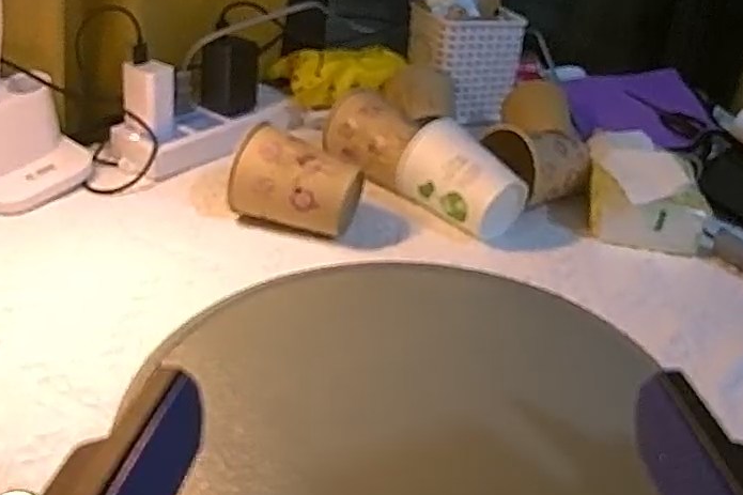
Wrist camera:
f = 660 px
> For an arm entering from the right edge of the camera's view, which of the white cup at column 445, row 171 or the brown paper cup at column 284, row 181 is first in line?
the white cup
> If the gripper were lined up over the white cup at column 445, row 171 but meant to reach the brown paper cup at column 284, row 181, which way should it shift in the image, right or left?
left
